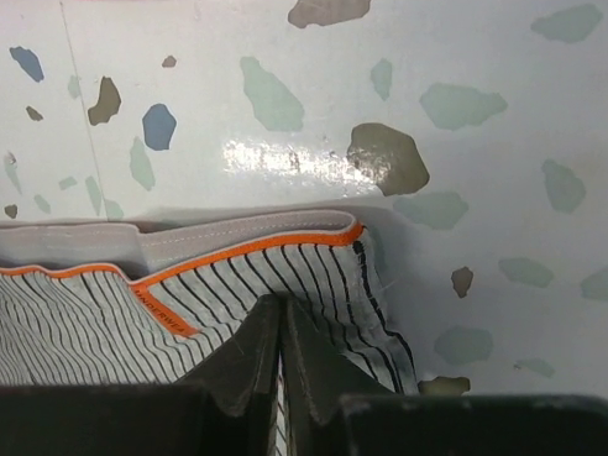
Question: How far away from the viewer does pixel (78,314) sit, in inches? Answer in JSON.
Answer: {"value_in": 8.1}

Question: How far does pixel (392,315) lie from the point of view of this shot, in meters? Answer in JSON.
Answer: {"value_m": 0.136}

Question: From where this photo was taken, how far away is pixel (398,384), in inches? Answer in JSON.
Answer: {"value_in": 3.1}

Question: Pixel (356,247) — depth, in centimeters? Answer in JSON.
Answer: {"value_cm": 12.5}

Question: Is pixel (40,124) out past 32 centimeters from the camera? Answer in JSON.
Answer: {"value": false}

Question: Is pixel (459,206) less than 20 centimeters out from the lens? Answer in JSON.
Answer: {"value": true}

